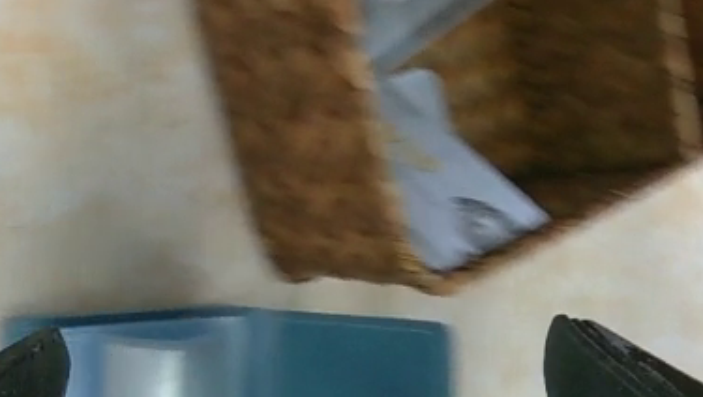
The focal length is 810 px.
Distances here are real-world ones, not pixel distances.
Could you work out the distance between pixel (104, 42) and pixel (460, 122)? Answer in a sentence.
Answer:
The distance from pixel (104, 42) to pixel (460, 122) is 16 cm.
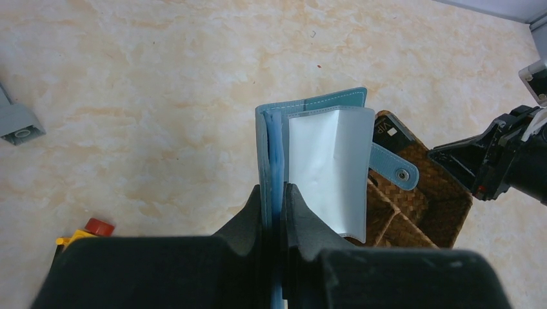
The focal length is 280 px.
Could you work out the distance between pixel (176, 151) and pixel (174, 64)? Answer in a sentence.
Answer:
The distance from pixel (176, 151) to pixel (174, 64) is 13 cm.
